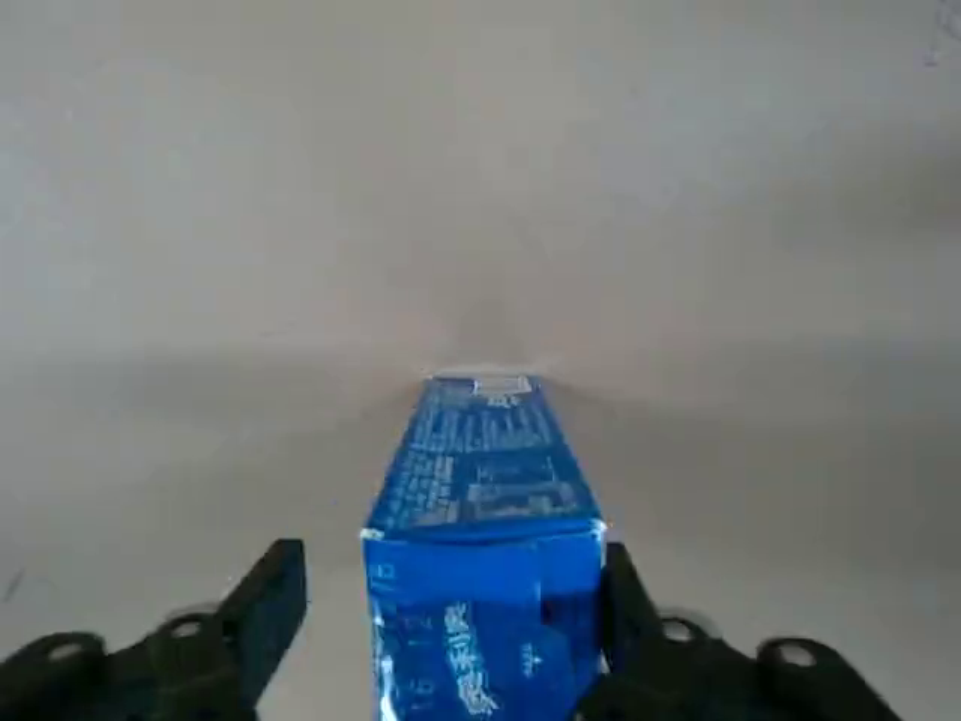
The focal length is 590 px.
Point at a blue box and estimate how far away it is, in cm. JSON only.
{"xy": [482, 536], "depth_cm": 12.0}
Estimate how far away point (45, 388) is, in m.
0.286
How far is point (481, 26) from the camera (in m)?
0.261
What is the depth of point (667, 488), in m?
0.301
